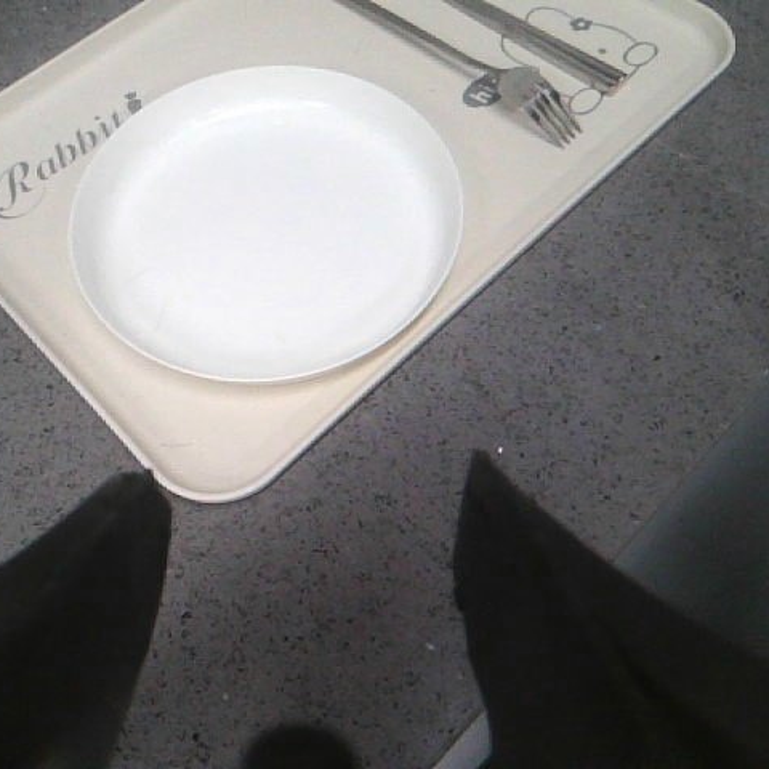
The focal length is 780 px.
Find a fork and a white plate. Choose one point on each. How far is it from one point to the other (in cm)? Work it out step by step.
Fork: at (523, 88), depth ≈ 41.8 cm
White plate: at (266, 220), depth ≈ 38.5 cm
Gap in the image plane ≈ 15.3 cm
Depth gap = 41.8 − 38.5 = 3.3 cm
Total distance = √(gap in the image plane² + depth gap²) = √(15.3² + 3.3²) = 15.7 cm
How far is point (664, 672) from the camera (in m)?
0.07
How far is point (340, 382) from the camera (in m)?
0.34
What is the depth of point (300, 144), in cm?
40.6
